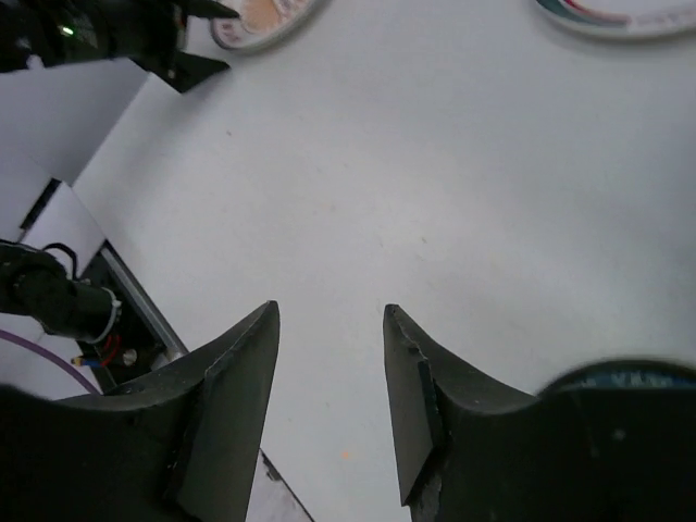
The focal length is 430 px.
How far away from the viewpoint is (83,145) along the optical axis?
0.673 m

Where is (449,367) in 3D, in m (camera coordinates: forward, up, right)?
(0.091, -0.021, 0.022)

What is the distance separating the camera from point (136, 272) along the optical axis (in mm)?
523

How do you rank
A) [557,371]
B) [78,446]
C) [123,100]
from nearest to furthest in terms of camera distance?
1. [78,446]
2. [557,371]
3. [123,100]

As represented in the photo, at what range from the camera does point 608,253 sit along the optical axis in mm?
286

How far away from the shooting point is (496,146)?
35.1 cm

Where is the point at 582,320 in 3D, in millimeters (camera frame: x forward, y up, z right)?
(281, -35, 156)

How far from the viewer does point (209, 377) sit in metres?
0.082

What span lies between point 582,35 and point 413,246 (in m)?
0.221

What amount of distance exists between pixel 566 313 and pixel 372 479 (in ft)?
0.595

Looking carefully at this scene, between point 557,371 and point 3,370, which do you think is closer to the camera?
point 557,371

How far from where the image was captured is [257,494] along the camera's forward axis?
1.149 ft

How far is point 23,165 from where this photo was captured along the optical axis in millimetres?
636

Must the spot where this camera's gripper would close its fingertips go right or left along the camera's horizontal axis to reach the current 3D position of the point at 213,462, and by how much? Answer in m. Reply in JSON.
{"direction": "left", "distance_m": 0.018}

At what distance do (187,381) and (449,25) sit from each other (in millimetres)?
444

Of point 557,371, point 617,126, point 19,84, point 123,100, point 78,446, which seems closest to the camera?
point 78,446

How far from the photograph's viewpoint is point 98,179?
64.3 cm

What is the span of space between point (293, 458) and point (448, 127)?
313 millimetres

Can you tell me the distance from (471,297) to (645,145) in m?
0.162

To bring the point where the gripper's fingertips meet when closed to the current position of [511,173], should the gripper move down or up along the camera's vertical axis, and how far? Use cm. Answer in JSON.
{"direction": "up", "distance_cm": 9.1}

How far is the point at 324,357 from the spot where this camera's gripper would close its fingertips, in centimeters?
22.2

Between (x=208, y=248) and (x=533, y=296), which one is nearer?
(x=533, y=296)

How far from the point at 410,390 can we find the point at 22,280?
441mm

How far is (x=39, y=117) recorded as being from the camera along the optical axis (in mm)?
616

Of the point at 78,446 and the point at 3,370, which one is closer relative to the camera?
the point at 78,446

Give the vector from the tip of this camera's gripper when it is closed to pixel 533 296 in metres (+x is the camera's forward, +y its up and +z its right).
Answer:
(0.151, -0.004, 0.137)

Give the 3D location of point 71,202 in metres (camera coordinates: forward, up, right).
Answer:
(0.655, 0.101, -0.431)
